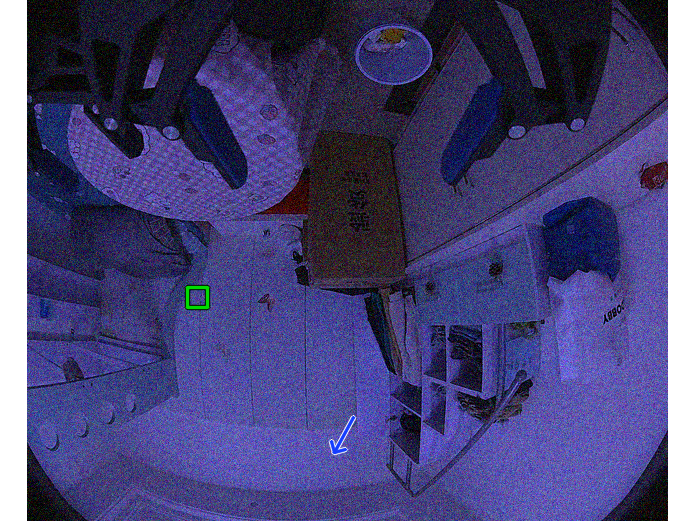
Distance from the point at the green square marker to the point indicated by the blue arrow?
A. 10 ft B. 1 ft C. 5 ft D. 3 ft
C

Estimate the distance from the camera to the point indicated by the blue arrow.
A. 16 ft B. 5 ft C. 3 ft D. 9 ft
B

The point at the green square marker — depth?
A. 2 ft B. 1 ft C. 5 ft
C

